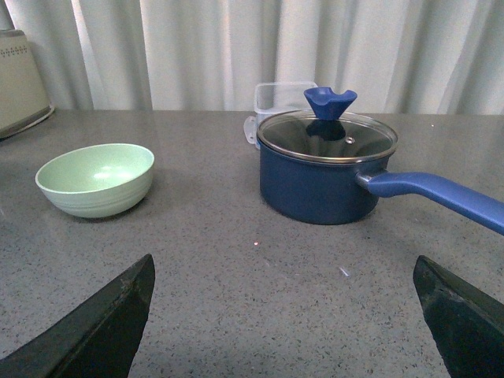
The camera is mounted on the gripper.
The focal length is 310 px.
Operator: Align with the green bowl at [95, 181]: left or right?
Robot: left
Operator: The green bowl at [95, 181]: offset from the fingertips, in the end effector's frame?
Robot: left 9.0 in; down 5.3 in; forward 12.2 in
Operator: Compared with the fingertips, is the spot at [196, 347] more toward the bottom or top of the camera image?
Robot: bottom
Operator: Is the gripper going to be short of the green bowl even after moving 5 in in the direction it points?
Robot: yes
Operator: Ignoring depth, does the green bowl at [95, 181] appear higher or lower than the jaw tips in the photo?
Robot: higher
